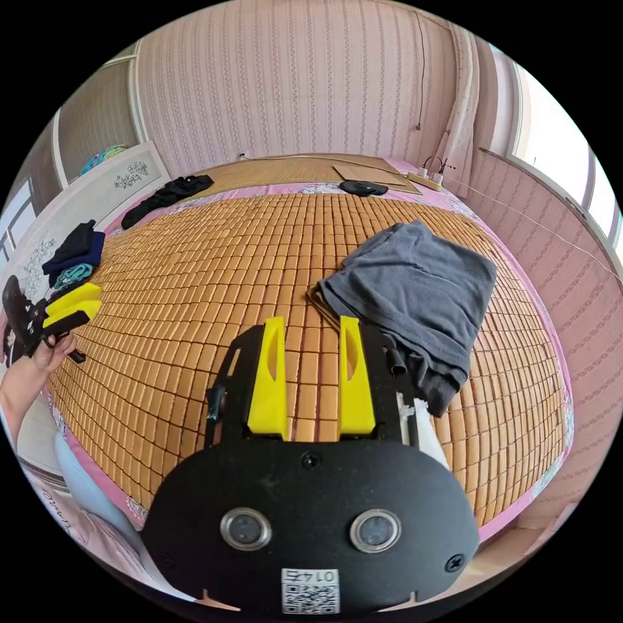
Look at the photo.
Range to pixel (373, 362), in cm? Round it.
Somewhere near 8 centimetres.

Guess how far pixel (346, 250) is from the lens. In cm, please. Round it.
Roughly 31 centimetres from the viewpoint.

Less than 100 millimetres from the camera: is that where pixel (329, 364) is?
No.

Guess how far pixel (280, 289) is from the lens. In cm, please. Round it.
25 centimetres from the camera.

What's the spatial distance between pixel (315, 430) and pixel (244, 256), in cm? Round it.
Around 28 centimetres.

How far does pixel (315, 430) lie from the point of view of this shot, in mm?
I'd say 153 millimetres.

